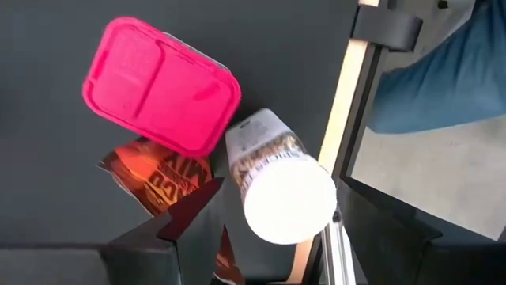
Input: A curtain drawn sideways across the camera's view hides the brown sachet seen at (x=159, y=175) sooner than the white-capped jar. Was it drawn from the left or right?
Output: left
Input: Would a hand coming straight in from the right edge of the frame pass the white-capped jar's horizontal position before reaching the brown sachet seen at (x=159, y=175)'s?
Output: yes
